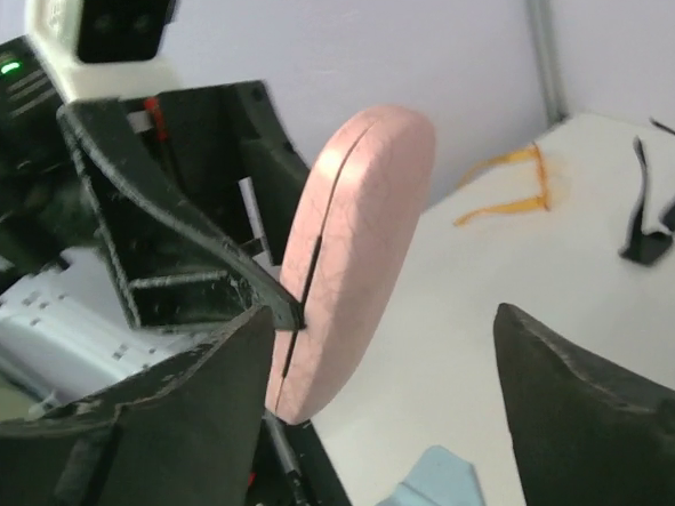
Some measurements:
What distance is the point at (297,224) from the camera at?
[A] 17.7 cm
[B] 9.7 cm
A
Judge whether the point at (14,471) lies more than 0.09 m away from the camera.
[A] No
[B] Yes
A
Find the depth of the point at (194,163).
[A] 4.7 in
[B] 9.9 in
B
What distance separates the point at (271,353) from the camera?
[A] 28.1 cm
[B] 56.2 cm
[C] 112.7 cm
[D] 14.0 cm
D
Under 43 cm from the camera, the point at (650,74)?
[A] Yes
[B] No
B
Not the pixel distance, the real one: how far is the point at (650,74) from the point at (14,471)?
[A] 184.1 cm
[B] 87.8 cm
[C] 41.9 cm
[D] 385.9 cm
B
